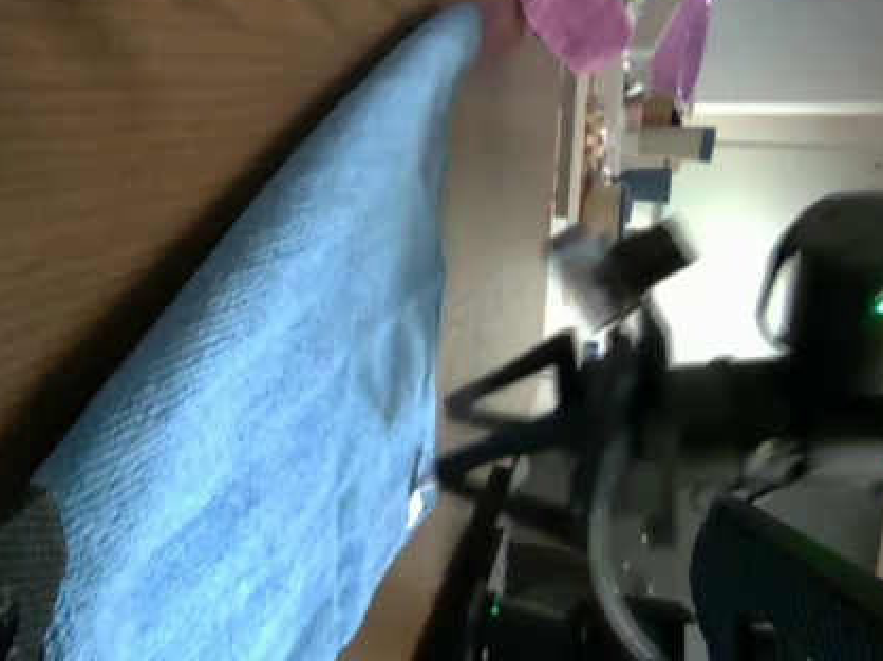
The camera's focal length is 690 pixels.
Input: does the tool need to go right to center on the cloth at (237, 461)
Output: no
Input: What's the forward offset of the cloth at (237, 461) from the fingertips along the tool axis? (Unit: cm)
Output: Estimated 7.3 cm.
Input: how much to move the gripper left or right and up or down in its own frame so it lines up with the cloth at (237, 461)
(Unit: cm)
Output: You'd move 3.5 cm to the left and 5.2 cm down.
